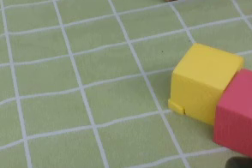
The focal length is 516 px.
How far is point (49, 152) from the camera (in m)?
0.349
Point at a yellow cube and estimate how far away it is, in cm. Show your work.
Location: (205, 81)
Edges: (184, 113), (217, 49)
Size in pixels = √((217 − 184)² + (113 − 49)²) = 72 px
Actual size ≈ 4.9 cm
Depth = focal length × actual size ÷ size in pixels = 516 × 4.9 ÷ 72 = 35.1 cm
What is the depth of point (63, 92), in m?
0.390
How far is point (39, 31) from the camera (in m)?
0.452
